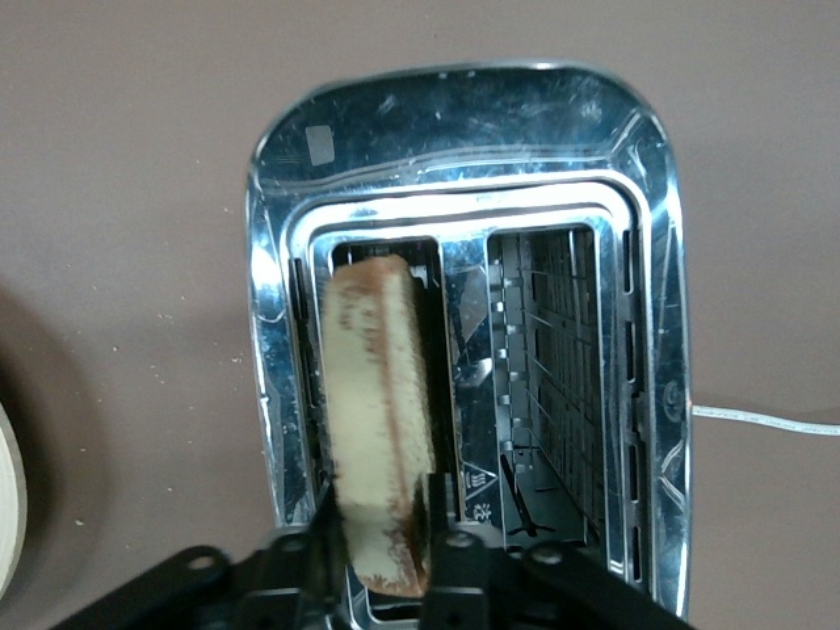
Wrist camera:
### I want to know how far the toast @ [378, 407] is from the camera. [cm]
14.9 cm

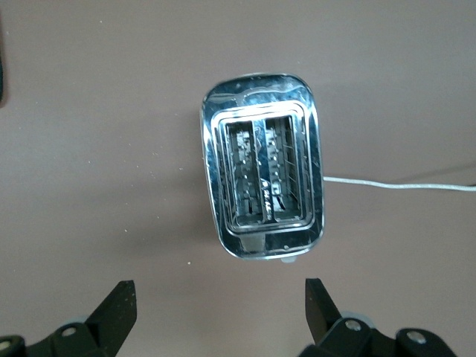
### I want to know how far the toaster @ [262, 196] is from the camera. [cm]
38.8 cm

